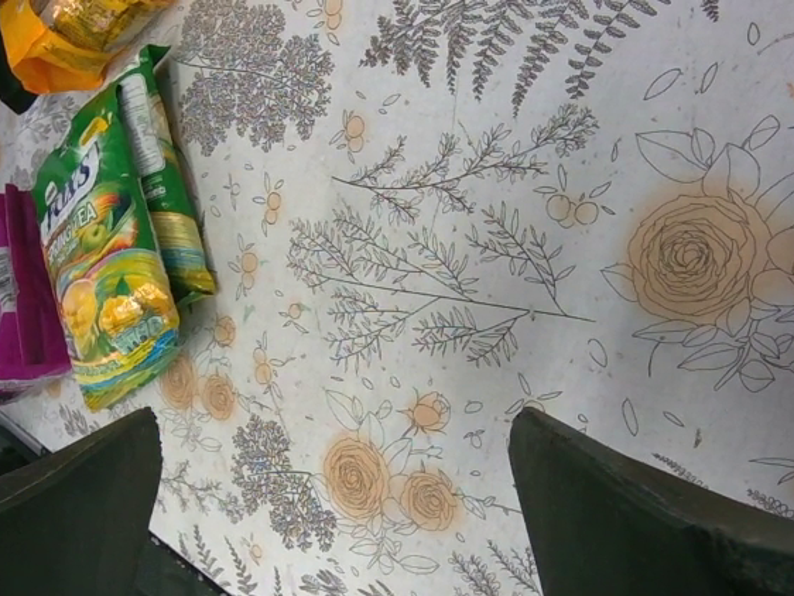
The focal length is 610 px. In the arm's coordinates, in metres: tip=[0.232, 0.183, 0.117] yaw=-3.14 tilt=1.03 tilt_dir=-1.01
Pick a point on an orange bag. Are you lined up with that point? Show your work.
Orange bag: pixel (68, 36)
Spot straight below the gripper: (531, 379)
Offset right in the image ≈ -0.259 m
Offset up in the image ≈ 0.185 m
Image right, in the arm's axes = (cos(yaw), sin(yaw)) = (cos(-3.14), sin(-3.14)) = (-1.000, -0.002)
Image up, in the arm's axes = (-sin(yaw), cos(yaw)) = (0.002, -1.000)
Move = offset right × image right + offset up × image up = -0.259 × (-1.000, -0.002) + 0.185 × (0.002, -1.000) = (0.259, -0.184) m
New position = tip + move = (0.232, 0.183) + (0.259, -0.184) = (0.491, -0.001) m
Distance to move = √(0.259² + (-0.184)²) = 0.318 m
Lined up (within 0.02 m)? 0.318 ≥ 0.02, so no
